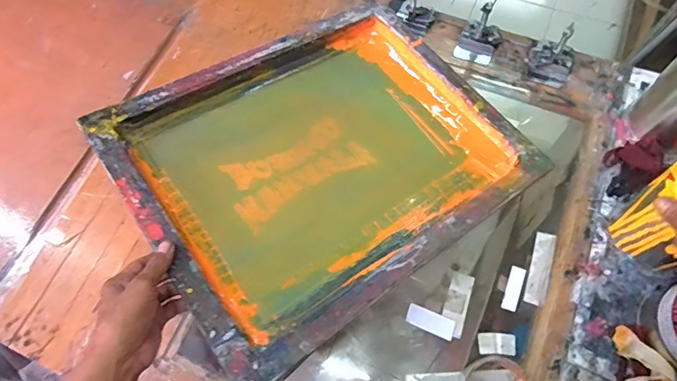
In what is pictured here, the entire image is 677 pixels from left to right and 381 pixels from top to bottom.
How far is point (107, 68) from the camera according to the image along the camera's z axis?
766mm

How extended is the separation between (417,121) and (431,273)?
0.765 ft

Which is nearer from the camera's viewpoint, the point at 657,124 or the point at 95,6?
the point at 657,124

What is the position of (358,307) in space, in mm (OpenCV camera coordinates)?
(23, 131, 507)

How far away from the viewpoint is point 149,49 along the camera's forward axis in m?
0.79

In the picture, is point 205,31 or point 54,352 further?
point 205,31

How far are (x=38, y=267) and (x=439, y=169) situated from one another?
0.59 m

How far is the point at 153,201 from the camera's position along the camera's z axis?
1.758 feet

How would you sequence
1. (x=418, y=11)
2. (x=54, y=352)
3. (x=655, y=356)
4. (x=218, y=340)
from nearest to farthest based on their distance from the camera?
(x=218, y=340) → (x=655, y=356) → (x=54, y=352) → (x=418, y=11)

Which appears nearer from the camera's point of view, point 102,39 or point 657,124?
point 657,124

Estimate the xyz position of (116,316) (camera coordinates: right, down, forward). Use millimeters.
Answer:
(-207, 117, 429)

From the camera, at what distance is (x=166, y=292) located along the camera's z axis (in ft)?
1.71

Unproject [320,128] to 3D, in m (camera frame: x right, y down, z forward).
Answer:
(-0.026, -0.089, 0.644)

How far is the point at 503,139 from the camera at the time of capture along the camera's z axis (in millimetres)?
644

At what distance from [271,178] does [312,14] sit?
37.2cm

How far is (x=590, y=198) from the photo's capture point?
627 mm

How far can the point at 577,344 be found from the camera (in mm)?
565

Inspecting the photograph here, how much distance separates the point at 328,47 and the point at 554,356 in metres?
0.55

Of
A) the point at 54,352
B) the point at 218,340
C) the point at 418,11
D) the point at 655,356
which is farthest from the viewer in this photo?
the point at 418,11

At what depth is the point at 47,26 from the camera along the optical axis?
2.609ft

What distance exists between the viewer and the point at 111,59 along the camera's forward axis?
76.9 centimetres

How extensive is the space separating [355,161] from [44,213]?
46.6 centimetres

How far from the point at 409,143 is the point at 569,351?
13.39 inches
